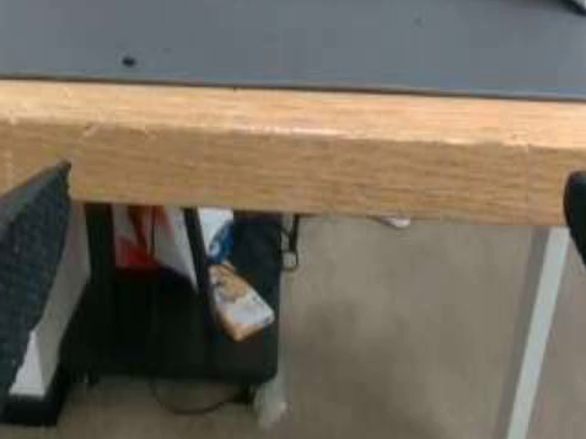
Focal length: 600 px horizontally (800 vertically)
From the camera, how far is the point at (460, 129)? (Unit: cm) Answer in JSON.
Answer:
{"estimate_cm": 18.8}
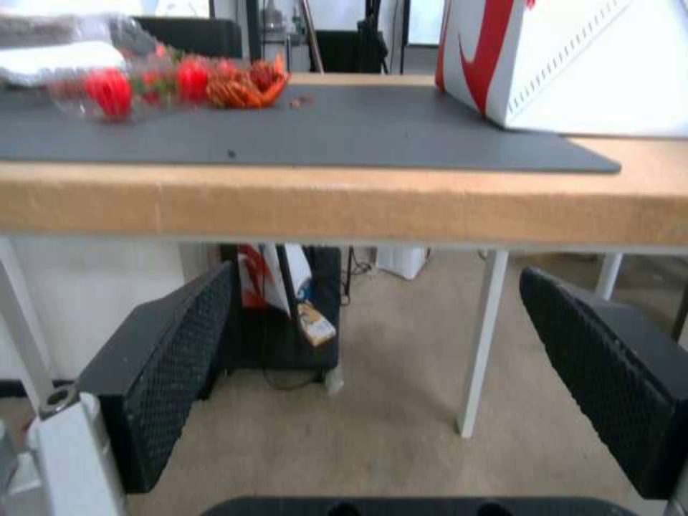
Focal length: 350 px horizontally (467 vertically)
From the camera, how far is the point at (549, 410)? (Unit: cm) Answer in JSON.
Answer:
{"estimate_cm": 112.4}
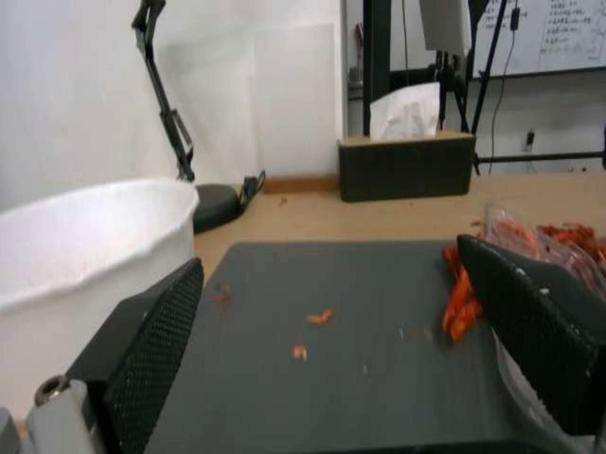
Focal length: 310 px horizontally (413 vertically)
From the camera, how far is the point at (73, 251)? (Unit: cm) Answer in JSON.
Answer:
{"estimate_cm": 36.6}
